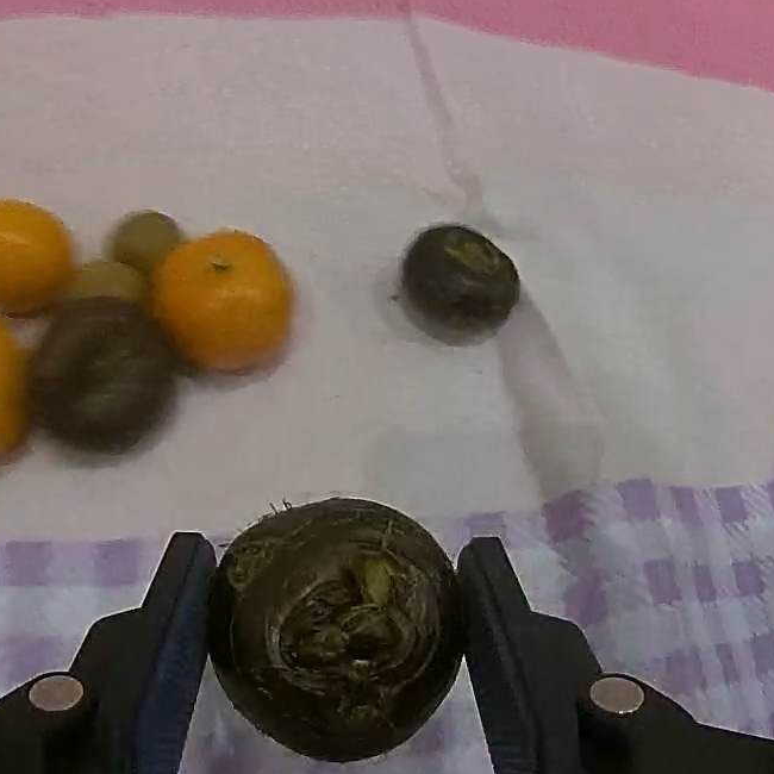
Q: If the arm drove the camera straight at either of the orange seen at column 220, row 291 or the dark round fruit seen at column 332, row 601 at the same speed, which would leave more time to stop before impact?
A: the orange
Q: If the true camera distance of the orange seen at column 220, row 291 were mistakenly recorded as the distance of the dark round fruit seen at column 332, row 601, would the recorded value for the dark round fruit seen at column 332, row 601 be too low or too high?
A: too high
Q: Starting from the centre of the picture, which direction leads away from the orange seen at column 220, row 291, right or left?
A: right
Q: Suppose the image is mirrored top-to-bottom; is the orange seen at column 220, row 291 then positioned higher in it than the dark round fruit seen at column 332, row 601?
A: no
